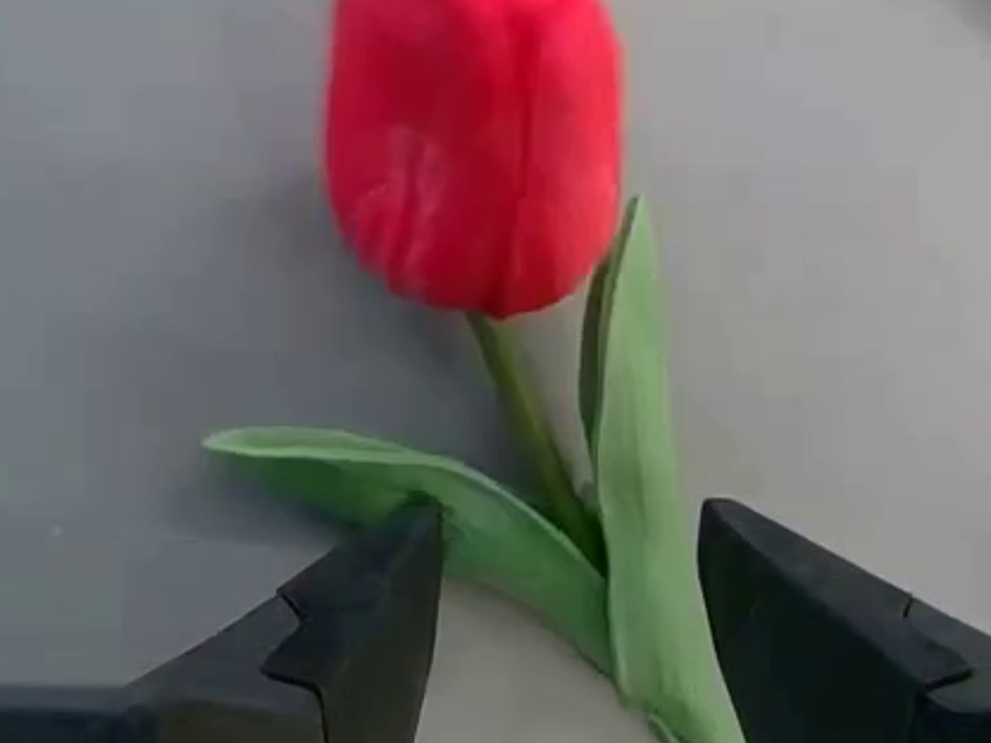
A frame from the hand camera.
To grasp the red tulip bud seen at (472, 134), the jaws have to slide left.
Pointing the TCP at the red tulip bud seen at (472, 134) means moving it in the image up.
